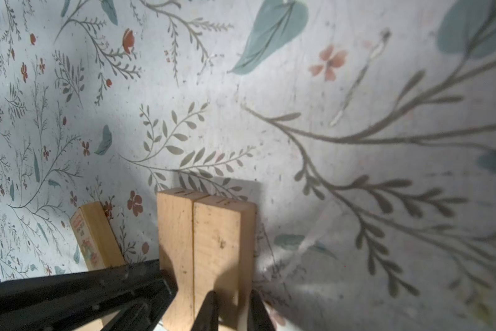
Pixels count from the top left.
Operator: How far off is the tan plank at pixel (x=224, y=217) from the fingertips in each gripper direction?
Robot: left 3 millimeters / up 37 millimeters / forward 10 millimeters
